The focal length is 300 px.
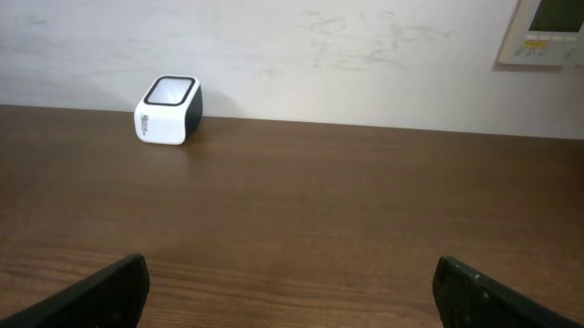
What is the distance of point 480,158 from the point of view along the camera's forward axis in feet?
1.679

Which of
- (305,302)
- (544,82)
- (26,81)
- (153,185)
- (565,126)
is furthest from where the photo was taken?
(26,81)

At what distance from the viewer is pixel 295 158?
0.488m

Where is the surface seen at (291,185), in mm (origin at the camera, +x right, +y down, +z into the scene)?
(3, 32, 422)

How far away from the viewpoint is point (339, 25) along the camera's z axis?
52.7cm

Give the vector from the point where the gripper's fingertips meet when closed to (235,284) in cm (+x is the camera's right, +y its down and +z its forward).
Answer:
(-5.0, 8.0, 18.4)

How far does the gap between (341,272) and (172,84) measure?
44.3 centimetres

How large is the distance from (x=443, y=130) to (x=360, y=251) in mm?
410

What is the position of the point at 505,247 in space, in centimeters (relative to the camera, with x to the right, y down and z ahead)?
(24.5, 9.6, 33.3)

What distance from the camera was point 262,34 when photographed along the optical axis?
54.4 centimetres

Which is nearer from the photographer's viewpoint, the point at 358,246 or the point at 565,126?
the point at 358,246

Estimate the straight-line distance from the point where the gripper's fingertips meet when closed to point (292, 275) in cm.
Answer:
20.9

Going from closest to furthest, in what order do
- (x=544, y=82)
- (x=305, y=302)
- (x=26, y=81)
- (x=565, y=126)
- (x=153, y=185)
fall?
(x=305, y=302)
(x=153, y=185)
(x=544, y=82)
(x=565, y=126)
(x=26, y=81)

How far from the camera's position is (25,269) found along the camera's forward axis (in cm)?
28.4

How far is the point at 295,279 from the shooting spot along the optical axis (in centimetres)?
28.6

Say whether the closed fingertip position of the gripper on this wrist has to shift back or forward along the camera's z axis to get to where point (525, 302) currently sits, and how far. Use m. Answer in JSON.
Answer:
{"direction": "back", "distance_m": 0.031}

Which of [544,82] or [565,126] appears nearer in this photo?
[544,82]

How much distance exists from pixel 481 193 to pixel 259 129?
386 millimetres

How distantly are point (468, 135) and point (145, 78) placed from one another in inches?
26.36

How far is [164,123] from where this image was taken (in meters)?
0.493

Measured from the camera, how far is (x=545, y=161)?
1.689ft

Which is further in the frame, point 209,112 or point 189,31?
point 209,112

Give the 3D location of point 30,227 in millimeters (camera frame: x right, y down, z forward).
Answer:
(-294, 73, 333)

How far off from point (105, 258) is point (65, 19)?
1.685 feet

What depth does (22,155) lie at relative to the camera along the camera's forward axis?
0.468 metres

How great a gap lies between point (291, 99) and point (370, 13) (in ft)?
0.693

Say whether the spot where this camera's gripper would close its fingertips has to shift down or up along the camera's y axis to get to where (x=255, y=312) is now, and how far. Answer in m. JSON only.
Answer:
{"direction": "down", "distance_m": 0.095}
